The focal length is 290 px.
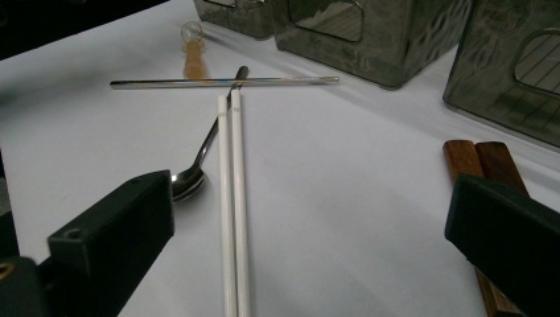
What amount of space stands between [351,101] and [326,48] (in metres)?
0.061

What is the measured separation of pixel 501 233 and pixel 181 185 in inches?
6.04

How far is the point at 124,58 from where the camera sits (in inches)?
14.32

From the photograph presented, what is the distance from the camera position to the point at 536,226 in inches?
2.45

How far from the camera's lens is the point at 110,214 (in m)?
0.064

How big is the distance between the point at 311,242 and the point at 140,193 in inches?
3.84

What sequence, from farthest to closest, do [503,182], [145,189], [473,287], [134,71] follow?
1. [134,71]
2. [503,182]
3. [473,287]
4. [145,189]

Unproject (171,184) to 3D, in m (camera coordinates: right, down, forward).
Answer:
(-0.033, 0.008, 0.088)

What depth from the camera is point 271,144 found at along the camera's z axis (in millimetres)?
206

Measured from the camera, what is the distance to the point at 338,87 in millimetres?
243

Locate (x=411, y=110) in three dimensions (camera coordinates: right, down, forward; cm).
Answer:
(9.6, -3.5, 20.8)

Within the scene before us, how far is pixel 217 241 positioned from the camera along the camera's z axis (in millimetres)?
159

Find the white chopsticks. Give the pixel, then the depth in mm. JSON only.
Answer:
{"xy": [241, 198], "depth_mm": 175}

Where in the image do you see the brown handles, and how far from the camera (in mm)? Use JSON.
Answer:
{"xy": [485, 161], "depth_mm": 156}

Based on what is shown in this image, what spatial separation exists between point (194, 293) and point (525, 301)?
5.01 inches

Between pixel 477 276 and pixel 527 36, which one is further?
pixel 527 36

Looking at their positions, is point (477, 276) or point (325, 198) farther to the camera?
point (325, 198)

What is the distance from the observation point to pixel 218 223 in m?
0.167

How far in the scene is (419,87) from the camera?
0.736 ft
